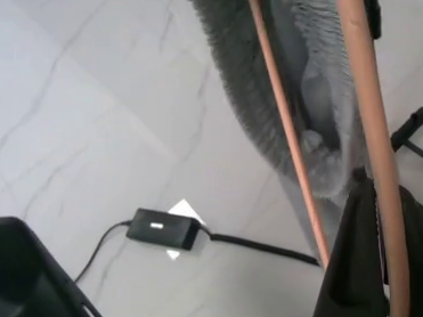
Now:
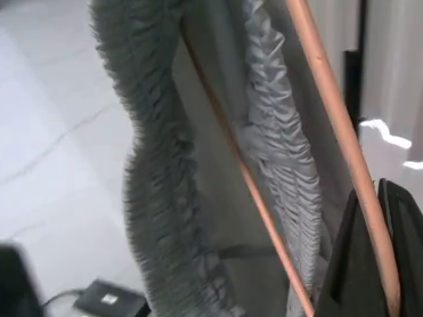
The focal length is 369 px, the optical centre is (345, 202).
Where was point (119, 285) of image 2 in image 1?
[161, 211]
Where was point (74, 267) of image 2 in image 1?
[114, 200]
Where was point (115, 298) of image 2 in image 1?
[161, 224]
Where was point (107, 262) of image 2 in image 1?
[143, 190]
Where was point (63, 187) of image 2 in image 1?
[75, 121]
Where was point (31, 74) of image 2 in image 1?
out of view
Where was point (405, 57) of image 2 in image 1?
out of view
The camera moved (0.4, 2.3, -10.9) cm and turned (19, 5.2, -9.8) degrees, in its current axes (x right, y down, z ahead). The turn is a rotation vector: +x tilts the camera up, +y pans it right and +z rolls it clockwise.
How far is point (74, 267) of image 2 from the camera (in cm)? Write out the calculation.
Match in image 1: (114, 200)
Lens distortion: too large to triangulate
Depth by eye ≈ 126.0 cm
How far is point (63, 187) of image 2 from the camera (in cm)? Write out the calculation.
Match in image 1: (75, 121)
Lens distortion: too large to triangulate
Depth by eye ≈ 153.1 cm
